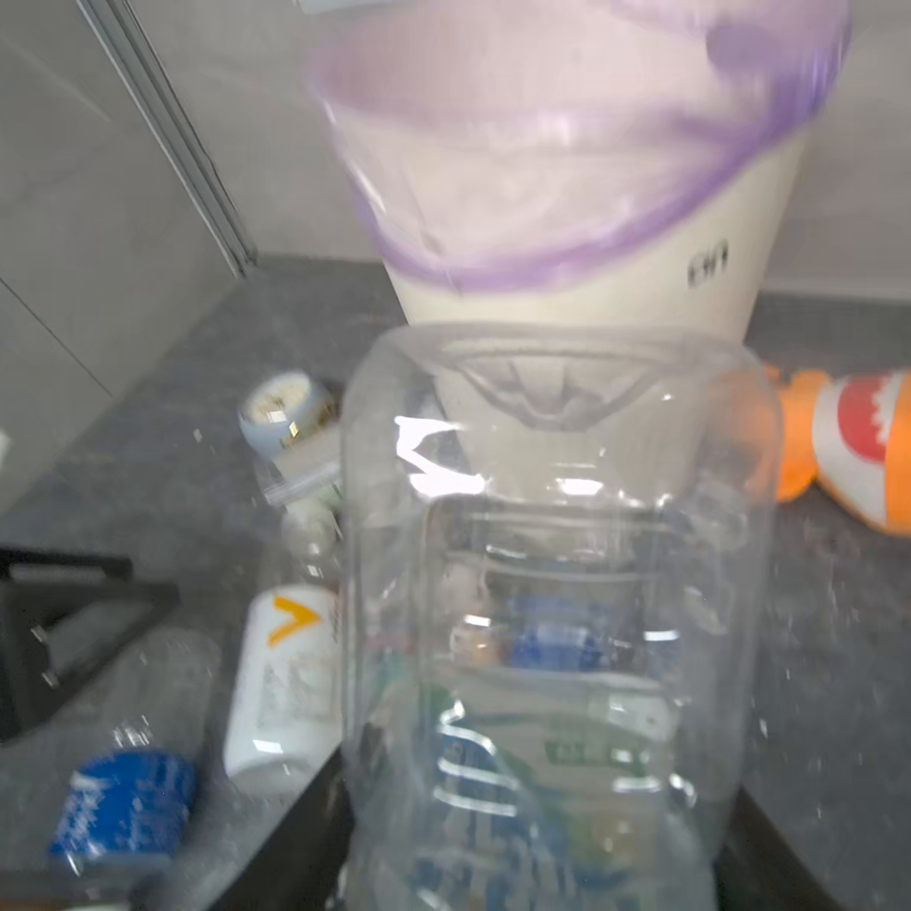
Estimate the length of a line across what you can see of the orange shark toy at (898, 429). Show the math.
Actual span ≈ 10.8 cm
Opposite edges: (898, 370), (898, 535)
Apparent span = 535 − 370 = 165 px
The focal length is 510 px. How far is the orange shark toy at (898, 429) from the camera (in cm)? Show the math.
Distance from the camera = focal length × actual span ÷ apparent span = 510 × 10.8 ÷ 165 = 33.4 cm
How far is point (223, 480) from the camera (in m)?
0.513
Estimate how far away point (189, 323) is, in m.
0.776
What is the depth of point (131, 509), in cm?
50.7
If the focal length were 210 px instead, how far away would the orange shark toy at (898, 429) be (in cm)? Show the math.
Distance from the camera = focal length × actual span ÷ apparent span = 210 × 10.8 ÷ 165 = 13.7 cm
